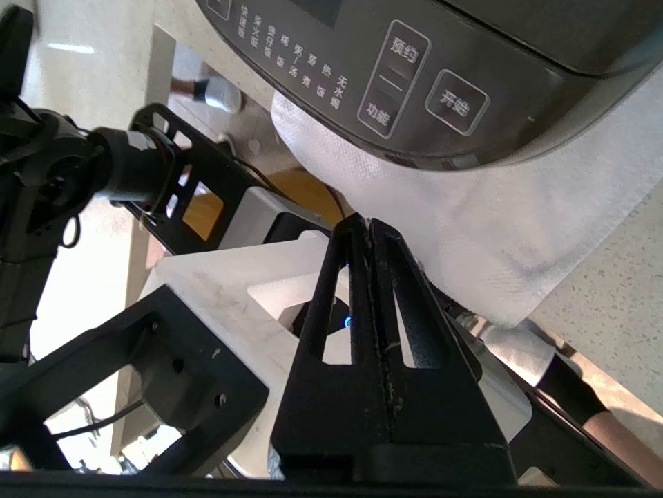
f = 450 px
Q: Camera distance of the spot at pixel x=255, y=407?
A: Roughly 22.7 centimetres
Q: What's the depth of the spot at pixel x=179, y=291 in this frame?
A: Roughly 26.9 centimetres
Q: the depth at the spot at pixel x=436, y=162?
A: Roughly 18.6 centimetres
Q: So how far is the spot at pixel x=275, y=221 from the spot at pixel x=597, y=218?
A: Roughly 31.6 centimetres
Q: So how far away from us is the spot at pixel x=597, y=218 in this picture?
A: Roughly 33.5 centimetres
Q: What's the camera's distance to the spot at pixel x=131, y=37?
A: Roughly 66.5 centimetres
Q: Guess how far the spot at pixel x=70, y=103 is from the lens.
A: Roughly 82.9 centimetres
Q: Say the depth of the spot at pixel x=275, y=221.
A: Roughly 51.0 centimetres
